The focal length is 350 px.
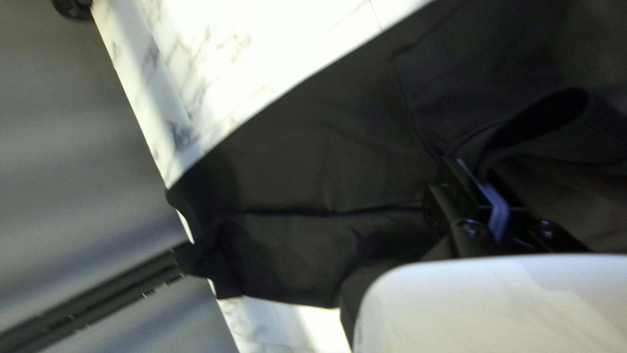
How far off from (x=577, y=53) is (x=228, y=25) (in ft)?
1.013

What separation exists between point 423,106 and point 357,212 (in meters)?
0.116

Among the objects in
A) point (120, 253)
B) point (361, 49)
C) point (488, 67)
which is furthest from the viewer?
point (120, 253)

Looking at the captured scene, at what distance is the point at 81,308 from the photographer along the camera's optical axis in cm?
49.2

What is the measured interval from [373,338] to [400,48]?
0.225 metres

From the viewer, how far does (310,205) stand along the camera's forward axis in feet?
1.167

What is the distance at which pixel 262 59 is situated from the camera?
350mm

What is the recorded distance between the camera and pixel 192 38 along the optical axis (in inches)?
16.35

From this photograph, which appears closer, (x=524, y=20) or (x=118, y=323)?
(x=524, y=20)

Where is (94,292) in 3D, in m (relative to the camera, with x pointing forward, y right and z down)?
(0.509, -0.318, 0.155)

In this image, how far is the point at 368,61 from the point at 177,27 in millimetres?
279

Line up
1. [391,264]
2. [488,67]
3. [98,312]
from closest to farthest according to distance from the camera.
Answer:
[488,67] < [391,264] < [98,312]

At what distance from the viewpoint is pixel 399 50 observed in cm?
24.8

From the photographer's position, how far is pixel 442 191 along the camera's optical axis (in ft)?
0.451

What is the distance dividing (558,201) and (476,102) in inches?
2.85

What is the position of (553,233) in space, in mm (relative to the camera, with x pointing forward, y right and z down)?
(108, 73, 15)

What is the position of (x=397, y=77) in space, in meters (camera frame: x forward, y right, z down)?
(0.245, 0.057, -0.075)

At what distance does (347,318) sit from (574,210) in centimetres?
15.4

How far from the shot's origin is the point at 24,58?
541 mm

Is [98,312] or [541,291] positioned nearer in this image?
[541,291]

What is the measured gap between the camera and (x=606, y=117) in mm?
150

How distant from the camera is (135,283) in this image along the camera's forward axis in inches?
21.42

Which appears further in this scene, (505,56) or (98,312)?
(98,312)
